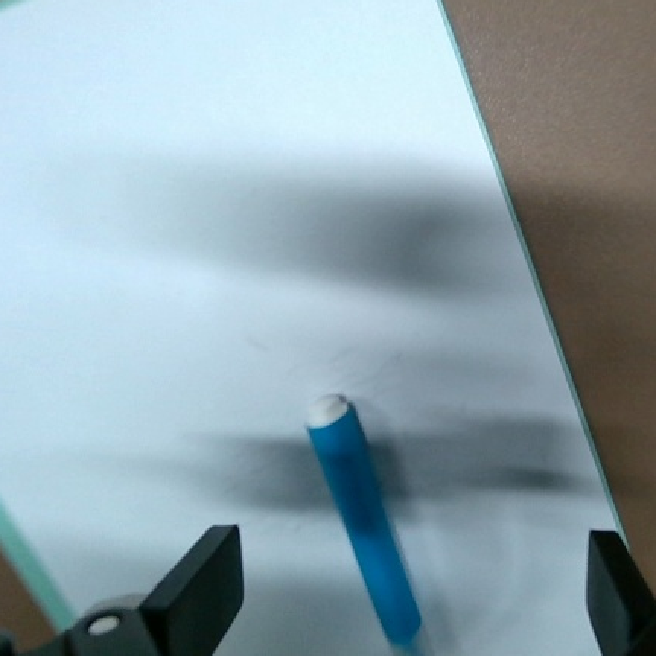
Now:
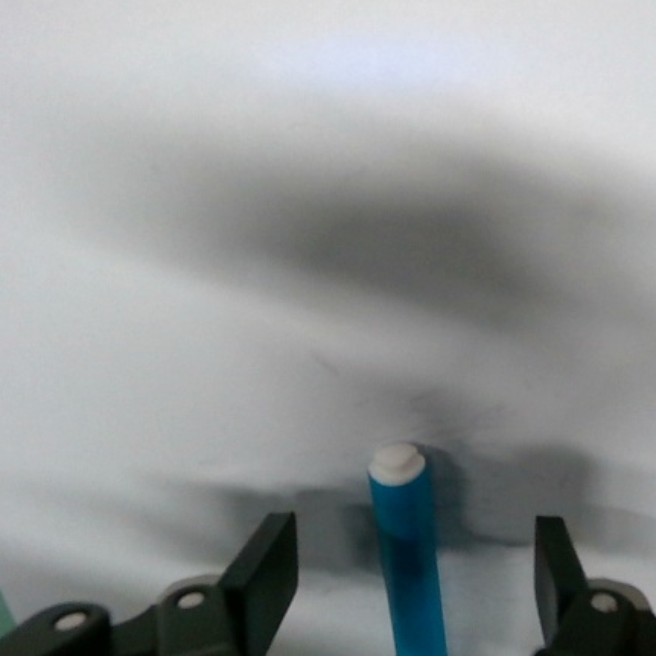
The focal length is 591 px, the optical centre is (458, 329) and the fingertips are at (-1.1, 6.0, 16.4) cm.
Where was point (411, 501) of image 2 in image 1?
[341, 436]
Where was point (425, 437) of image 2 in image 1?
[347, 388]
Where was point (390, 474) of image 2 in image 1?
[322, 417]
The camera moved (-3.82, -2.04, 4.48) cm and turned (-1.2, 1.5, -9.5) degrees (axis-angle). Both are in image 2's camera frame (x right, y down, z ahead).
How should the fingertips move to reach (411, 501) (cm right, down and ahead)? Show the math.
In image 1: (341, 436)
Lens distortion: small
Corrected for the turn = (341, 436) rotated by (1.2, -1.5, 9.5) degrees = (310, 402)
Disparity in x = 310 − 411 = -101 px
Pixels from centre = 310 − 458 = -148 px
Depth = (focal length × move right − pixels from centre × move ahead) / disparity = (591 × (-3.82) − (-148) × 4.48) / (-101) = (-2257.62 − (-663.04)) / (-101) = -1594.58 / (-101) = 15.8 cm
Right of the camera = (x − centre x) × depth / focal length = (411 − 458) × 15.8 / 591 = -1.3 cm
Down from the camera = (y − centre y) × depth / focal length = (501 − 329) × 15.8 / 591 = 4.6 cm
Offset = (right, down, depth) − fingertips = (-1.3, 4.6, 15.8) − (-1.1, 6.0, 16.4) = (-0.2, -1.4, -0.6) cm
Is that point where the fingertips would close? maybe
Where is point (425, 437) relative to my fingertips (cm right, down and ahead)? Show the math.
In image 1: (347, 388)
Lens distortion: small
Corrected for the turn = (347, 388) rotated by (1.2, -1.5, 9.5) degrees = (324, 355)
Disparity in x = 324 − 425 = -101 px
Pixels from centre = 324 − 458 = -134 px
Depth = (focal length × move right − pixels from centre × move ahead) / disparity = (591 × (-3.82) − (-134) × 4.48) / (-101) = (-2257.62 − (-600.32)) / (-101) = -1657.3 / (-101) = 16.4 cm
Right of the camera = (x − centre x) × depth / focal length = (425 − 458) × 16.4 / 591 = -0.9 cm
Down from the camera = (y − centre y) × depth / focal length = (437 − 329) × 16.4 / 591 = 3.0 cm
Offset = (right, down, depth) − fingertips = (-0.9, 3.0, 16.4) − (-1.1, 6.0, 16.4) = (0.2, -3.0, 0.0) cm
Is that point where the fingertips would close? no
